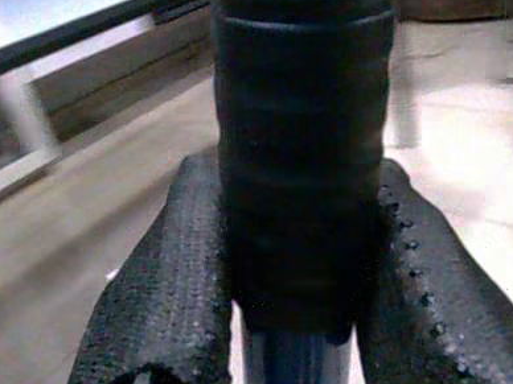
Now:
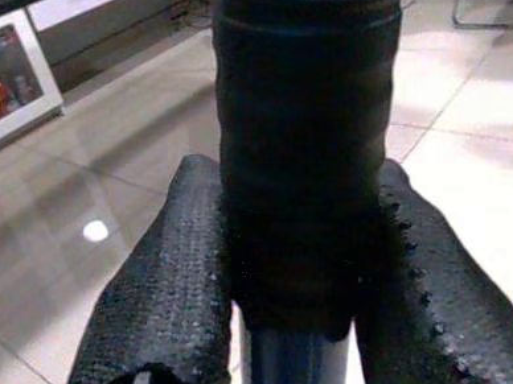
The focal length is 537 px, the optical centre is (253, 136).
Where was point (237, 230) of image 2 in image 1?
on the gripper
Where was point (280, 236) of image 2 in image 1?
on the gripper
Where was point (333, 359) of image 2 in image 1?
on the gripper
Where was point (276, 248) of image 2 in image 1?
on the gripper
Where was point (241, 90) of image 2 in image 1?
on the gripper
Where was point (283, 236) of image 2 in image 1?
on the gripper
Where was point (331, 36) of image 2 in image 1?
on the gripper
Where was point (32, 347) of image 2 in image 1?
out of view
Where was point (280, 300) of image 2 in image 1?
on the gripper
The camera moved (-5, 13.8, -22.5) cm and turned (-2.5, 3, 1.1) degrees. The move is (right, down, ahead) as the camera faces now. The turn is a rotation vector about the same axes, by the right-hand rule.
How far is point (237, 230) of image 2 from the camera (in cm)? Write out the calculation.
Match in image 1: it moves with the camera, so can't triangulate
Depth by eye ~ 7.5 cm
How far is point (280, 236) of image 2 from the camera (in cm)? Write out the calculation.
Match in image 1: it moves with the camera, so can't triangulate
Depth by eye ~ 7.2 cm
